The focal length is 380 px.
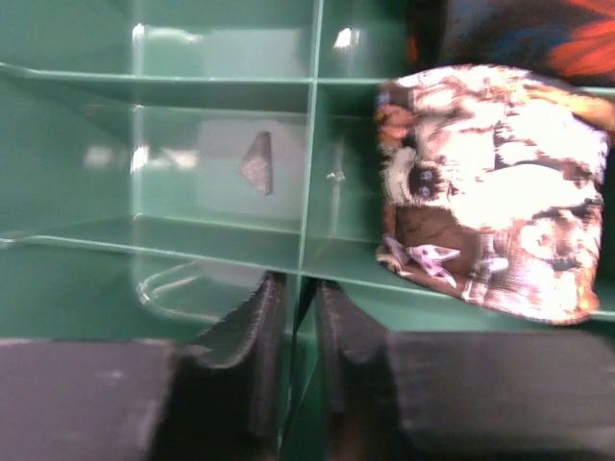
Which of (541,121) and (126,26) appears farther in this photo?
(126,26)

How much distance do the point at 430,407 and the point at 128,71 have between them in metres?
0.215

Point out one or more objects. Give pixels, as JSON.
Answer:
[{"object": "green tray", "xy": [307, 144]}]

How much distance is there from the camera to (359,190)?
0.179m

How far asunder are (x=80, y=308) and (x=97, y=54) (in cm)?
12.0

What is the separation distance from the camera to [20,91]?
0.467 ft

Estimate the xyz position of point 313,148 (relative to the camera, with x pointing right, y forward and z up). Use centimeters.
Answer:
(0.2, 12.1, 2.7)

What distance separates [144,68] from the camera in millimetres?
195

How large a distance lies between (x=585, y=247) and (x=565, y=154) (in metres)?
0.026

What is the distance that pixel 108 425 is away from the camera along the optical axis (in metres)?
0.029

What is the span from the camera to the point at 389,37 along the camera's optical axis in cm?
16.4

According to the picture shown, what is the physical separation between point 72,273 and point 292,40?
14.9 centimetres

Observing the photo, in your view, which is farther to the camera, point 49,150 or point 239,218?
point 239,218

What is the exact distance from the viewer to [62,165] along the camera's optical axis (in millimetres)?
163

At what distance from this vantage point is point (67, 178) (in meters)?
0.166

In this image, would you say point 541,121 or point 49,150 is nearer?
point 541,121

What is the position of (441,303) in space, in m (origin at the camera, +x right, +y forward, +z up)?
(0.061, 0.172, -0.033)

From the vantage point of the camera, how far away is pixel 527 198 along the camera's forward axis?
0.336 feet
